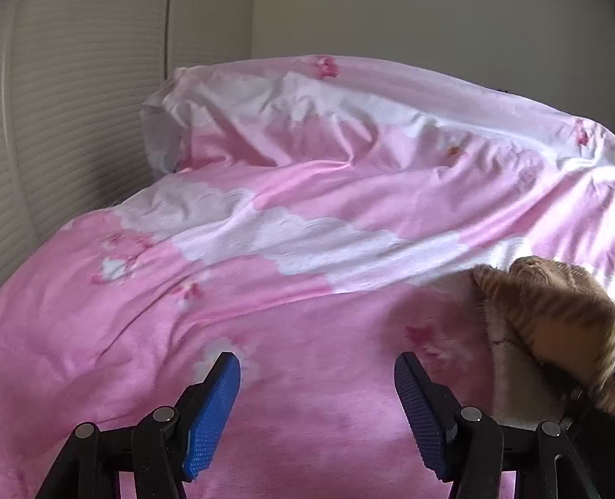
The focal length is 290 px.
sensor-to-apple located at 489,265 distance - apple not visible
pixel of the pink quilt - 272,339
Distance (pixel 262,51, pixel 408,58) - 109 cm
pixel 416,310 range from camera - 26 cm
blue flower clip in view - NO
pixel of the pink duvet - 301,339
